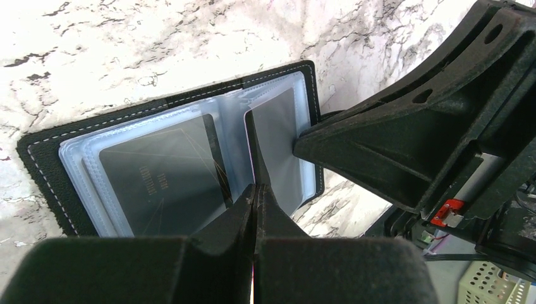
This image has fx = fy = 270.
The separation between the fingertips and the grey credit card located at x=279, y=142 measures 3.6 centimetres.
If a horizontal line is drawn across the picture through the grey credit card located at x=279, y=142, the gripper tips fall below it.
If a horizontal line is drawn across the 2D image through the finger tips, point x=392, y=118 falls above it.
